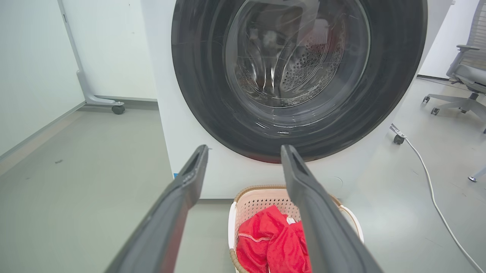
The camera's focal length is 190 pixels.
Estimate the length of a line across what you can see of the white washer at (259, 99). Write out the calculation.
Physical size ≈ 55.6 cm
Endpoints: (158, 99), (402, 99)
Size in pixels = 402 - 158 = 244 px
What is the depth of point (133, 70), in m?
1.084
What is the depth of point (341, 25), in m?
0.359
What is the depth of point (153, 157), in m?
0.819
